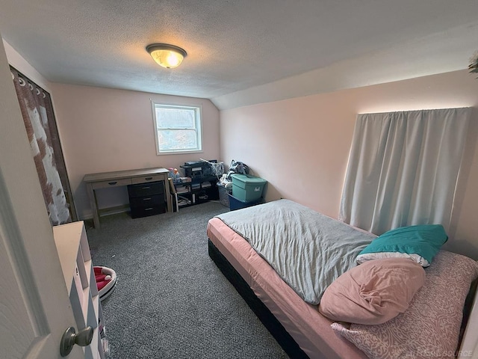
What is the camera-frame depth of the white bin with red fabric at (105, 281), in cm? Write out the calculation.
Edges: (97, 266), (103, 300)
Actual size across the line of sight ≈ 33.9 cm
Size in pixels = √((103 − 97)² + (300 − 266)²) = 35 px
Focal length ≈ 190 px
Distance = focal length × actual size ÷ size in pixels = 190 × 33.9 ÷ 35 = 184.0 cm
